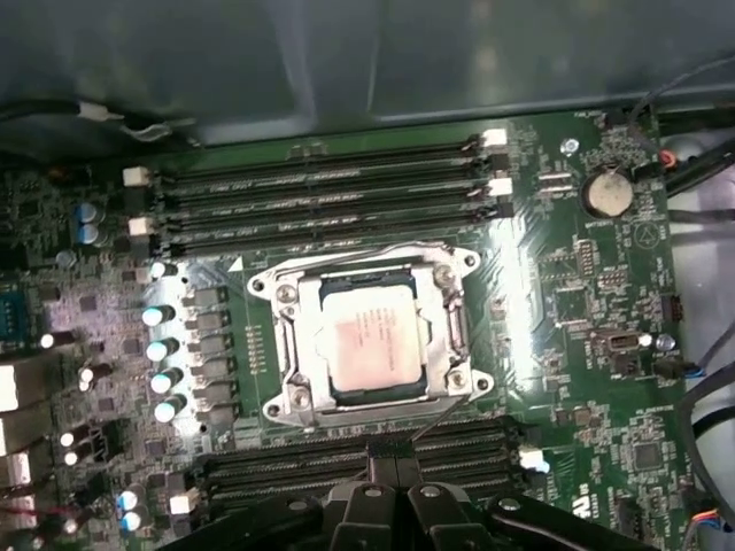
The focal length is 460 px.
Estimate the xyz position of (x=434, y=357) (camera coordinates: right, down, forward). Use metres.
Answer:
(0.030, 0.033, 0.197)

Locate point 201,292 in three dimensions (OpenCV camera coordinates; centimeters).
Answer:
(-6.9, 0.5, 19.3)

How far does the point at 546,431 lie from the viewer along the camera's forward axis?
20.8 centimetres

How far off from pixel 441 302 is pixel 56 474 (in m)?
0.184

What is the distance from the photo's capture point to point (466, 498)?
0.368 feet

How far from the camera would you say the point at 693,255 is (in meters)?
0.225

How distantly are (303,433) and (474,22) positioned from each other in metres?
0.169

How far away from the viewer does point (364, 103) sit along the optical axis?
176mm

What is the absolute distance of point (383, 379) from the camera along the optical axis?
196 mm

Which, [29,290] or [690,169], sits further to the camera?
[690,169]

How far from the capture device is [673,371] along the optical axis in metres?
0.200

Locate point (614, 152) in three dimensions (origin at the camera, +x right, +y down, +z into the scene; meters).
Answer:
(0.115, -0.059, 0.208)

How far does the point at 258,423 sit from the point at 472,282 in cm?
11.4

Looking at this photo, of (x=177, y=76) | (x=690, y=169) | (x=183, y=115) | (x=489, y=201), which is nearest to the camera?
(x=177, y=76)

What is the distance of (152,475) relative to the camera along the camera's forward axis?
200mm

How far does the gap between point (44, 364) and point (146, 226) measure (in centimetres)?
7.3

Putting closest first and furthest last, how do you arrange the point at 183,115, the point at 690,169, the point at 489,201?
the point at 183,115 < the point at 489,201 < the point at 690,169

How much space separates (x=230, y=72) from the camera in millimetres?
142

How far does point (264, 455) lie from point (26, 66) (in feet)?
0.533

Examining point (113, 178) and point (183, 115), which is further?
point (113, 178)

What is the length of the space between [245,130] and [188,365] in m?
0.105

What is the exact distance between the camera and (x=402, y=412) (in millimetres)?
203

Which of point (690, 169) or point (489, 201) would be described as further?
point (690, 169)
